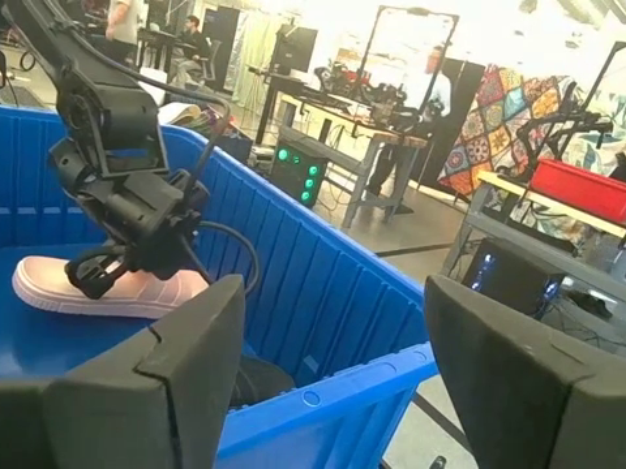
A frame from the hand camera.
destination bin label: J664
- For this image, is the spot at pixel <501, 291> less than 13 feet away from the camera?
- yes
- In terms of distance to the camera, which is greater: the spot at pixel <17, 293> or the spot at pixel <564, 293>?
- the spot at pixel <564, 293>
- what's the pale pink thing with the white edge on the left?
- a shoe
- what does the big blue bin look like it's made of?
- it looks like it's made of plastic.
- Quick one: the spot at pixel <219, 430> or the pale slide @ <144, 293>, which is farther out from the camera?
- the pale slide @ <144, 293>
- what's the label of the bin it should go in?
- J664
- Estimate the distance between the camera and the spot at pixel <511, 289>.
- 8.7 feet
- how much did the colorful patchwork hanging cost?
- can't tell from the photo
